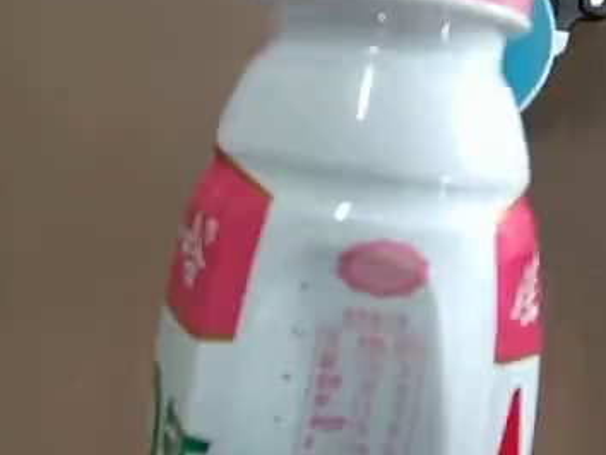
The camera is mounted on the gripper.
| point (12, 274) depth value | 27 cm |
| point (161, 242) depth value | 27 cm |
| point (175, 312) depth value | 9 cm |
